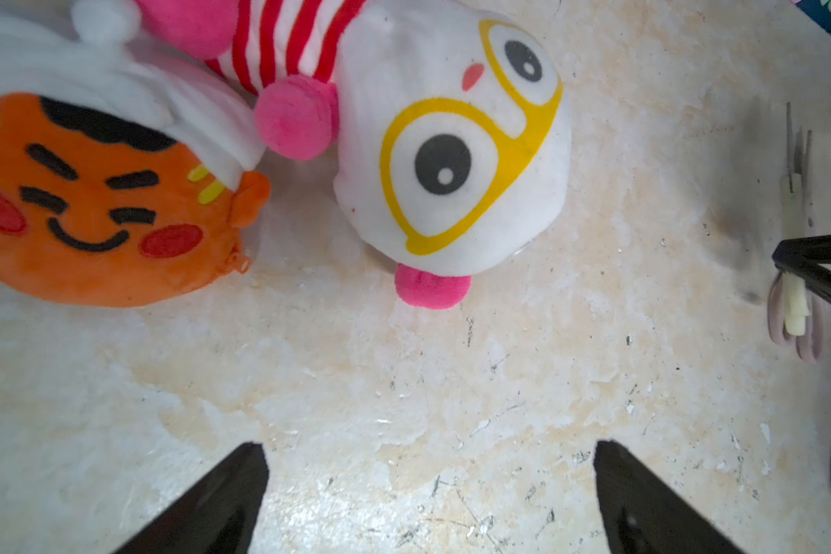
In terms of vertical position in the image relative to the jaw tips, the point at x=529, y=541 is further down.
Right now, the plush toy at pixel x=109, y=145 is 0.137 m from the gripper tips.
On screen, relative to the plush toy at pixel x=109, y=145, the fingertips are lower.
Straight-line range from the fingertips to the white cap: 0.148 m.
